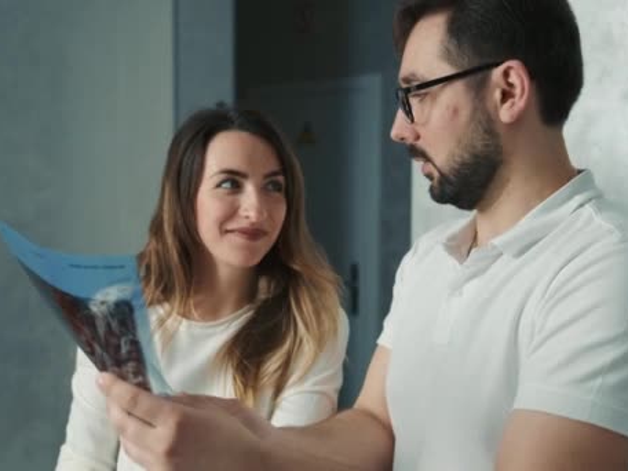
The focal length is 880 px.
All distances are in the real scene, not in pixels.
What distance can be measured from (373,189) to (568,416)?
11.8 ft

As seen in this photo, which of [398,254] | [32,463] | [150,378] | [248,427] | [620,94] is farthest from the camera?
[398,254]

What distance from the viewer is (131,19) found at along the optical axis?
11.0 feet

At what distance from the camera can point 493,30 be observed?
1234 mm

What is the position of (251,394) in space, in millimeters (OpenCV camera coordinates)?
(-123, 312, 1720)

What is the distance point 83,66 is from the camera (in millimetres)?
3256

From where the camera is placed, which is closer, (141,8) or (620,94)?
(620,94)

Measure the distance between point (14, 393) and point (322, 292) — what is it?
5.53 feet

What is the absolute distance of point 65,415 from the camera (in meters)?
3.25

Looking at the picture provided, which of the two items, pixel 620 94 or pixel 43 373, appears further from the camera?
pixel 43 373

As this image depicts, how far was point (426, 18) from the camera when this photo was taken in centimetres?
130

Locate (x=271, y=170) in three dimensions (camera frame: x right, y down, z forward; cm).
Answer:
(-9, -14, 192)

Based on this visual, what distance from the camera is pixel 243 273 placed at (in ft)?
6.29

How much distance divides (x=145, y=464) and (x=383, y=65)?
12.1ft

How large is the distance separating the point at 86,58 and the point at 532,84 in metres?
2.39

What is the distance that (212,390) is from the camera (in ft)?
5.79

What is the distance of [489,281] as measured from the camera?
122cm

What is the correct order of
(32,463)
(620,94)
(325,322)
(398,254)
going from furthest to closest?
(398,254) > (32,463) > (325,322) > (620,94)

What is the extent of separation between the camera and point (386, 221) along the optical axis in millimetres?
4528

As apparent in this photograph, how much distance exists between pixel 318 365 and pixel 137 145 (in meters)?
1.86

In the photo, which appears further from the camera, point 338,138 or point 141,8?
point 338,138

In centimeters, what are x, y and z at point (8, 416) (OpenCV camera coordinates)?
(-109, 65, 313)

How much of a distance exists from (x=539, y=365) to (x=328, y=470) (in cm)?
40
